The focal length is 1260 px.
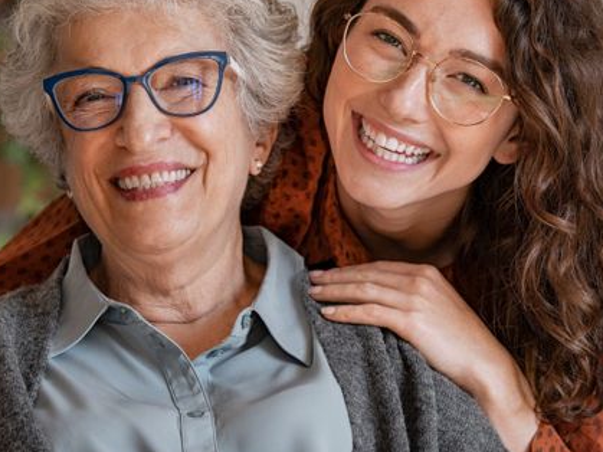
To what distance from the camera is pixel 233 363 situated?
1.56 metres

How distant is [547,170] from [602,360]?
0.26 meters

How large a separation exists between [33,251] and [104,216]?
293 mm

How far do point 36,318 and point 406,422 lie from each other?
1.56 ft

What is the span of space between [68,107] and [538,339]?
0.69 m

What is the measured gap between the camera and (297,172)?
1.82 metres

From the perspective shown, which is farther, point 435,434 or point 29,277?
point 29,277

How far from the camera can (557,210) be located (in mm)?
1711

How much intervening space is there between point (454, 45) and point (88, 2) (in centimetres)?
48

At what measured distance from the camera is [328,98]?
1.76 m

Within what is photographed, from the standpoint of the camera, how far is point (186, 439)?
146 centimetres

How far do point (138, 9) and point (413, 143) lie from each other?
16.3 inches

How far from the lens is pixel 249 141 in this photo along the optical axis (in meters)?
1.63

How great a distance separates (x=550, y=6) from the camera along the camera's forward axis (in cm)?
167

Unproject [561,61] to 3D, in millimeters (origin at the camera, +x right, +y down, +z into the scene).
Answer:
(343, -217, 1662)

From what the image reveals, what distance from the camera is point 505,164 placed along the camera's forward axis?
5.96 ft

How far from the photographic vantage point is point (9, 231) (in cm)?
339

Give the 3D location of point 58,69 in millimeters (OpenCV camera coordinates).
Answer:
(-307, -197, 1578)

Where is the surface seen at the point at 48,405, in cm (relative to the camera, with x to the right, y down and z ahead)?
(-30, 21, 149)
